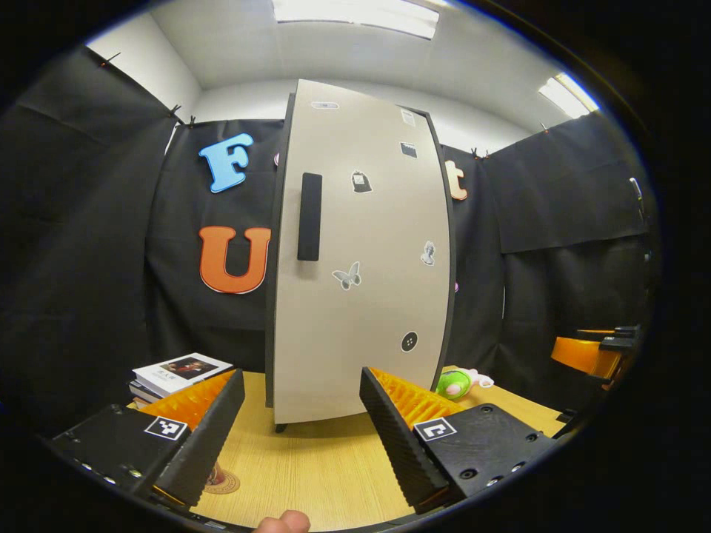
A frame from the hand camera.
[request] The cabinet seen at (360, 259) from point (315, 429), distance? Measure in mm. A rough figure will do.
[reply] Around 491 mm.
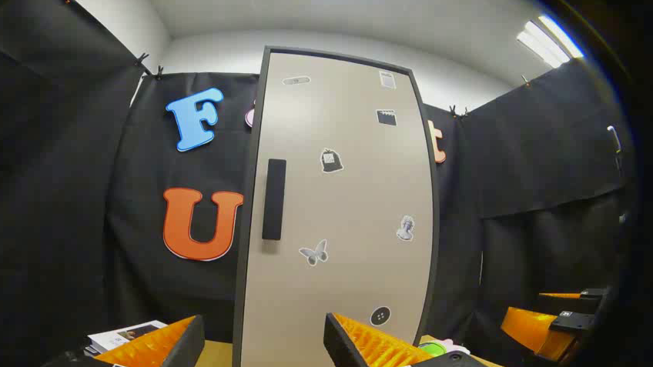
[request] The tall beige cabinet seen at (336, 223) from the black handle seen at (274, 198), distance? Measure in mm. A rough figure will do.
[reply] Around 119 mm.
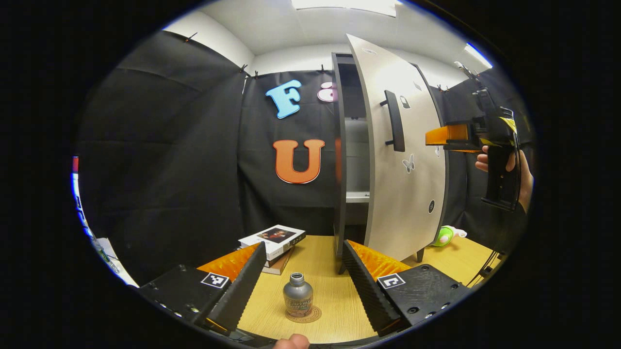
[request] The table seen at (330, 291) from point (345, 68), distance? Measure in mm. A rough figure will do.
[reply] Around 912 mm.
